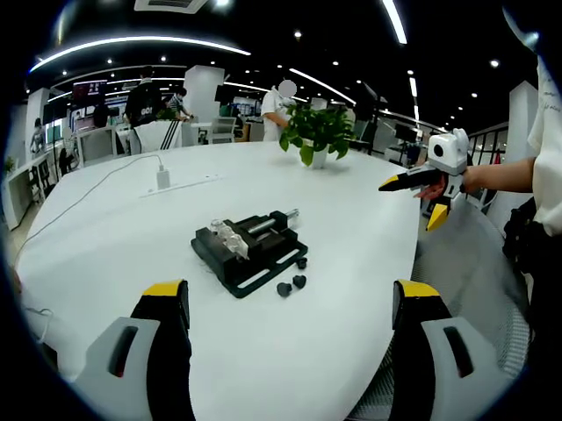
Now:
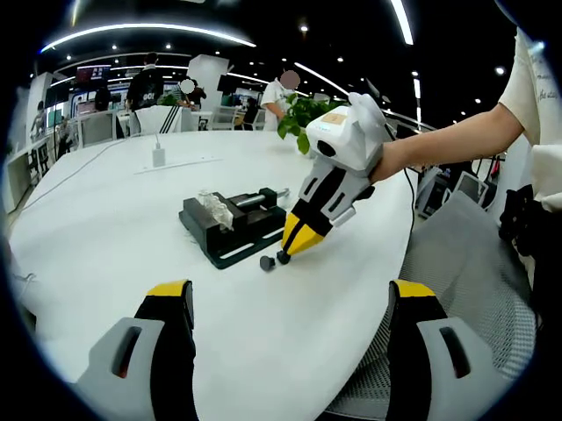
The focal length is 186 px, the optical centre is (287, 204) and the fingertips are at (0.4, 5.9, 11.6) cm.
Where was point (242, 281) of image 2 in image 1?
[260, 308]
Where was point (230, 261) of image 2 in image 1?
[248, 290]
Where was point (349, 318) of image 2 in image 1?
[361, 334]
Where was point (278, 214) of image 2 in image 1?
[291, 237]
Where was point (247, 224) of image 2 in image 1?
[261, 251]
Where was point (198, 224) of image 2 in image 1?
[214, 257]
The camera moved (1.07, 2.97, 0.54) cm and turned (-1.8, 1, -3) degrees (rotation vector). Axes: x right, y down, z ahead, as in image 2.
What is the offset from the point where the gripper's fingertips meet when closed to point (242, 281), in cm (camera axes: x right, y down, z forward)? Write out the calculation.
Match in image 1: (260, 308)
Lens distortion: too large to triangulate
Estimated depth ≈ 19.8 cm
Right of the camera ≈ -5.1 cm
Down from the camera ≈ 9.0 cm
From the fingertips = (right, down, depth) - fingertips = (-5.1, 9.0, 19.8) - (0.4, 5.9, 11.6) = (-5.5, 3.1, 8.2) cm
If I closed now, would that point be between the fingertips? no
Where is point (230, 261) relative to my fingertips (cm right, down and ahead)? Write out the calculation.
Match in image 1: (248, 290)
Lens distortion: too large to triangulate
Estimated depth ≈ 21.7 cm
Right of the camera ≈ -7.1 cm
Down from the camera ≈ 7.2 cm
From the fingertips = (right, down, depth) - fingertips = (-7.1, 7.2, 21.7) - (0.4, 5.9, 11.6) = (-7.5, 1.3, 10.1) cm
If I closed now, would that point be between the fingertips? no
